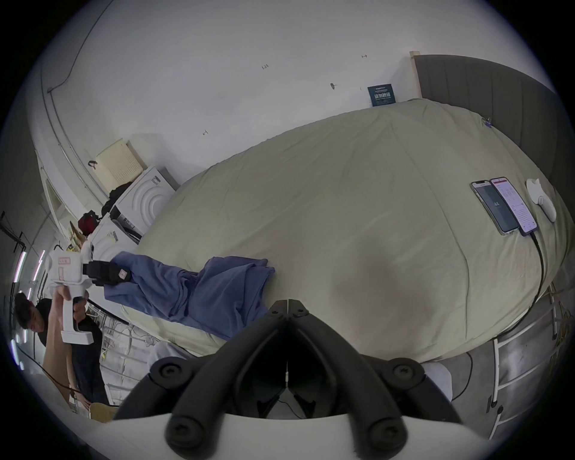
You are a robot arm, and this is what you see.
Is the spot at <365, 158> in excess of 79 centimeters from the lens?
Nope
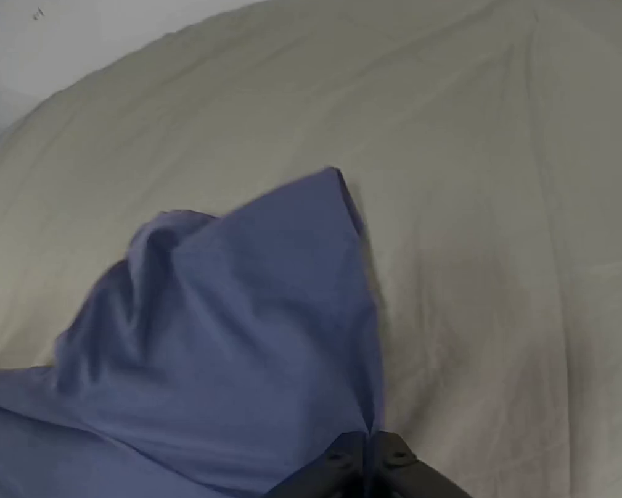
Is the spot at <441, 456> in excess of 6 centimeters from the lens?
Yep
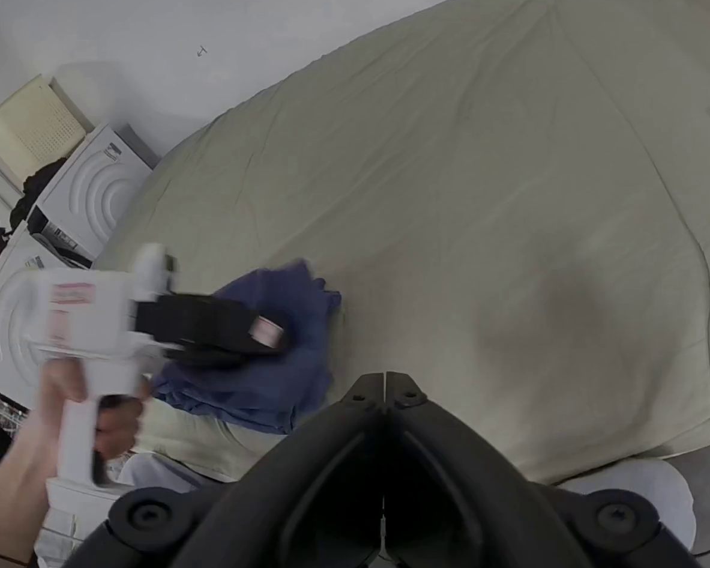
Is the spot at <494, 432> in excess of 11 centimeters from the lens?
Yep
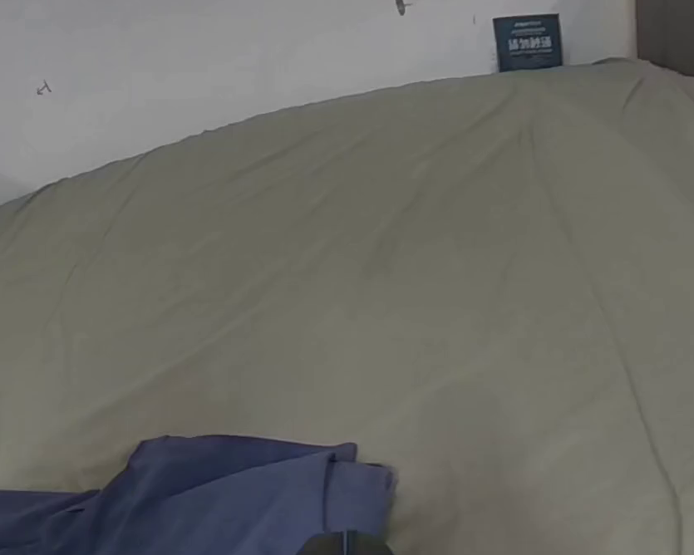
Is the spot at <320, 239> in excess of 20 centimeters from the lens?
Yep
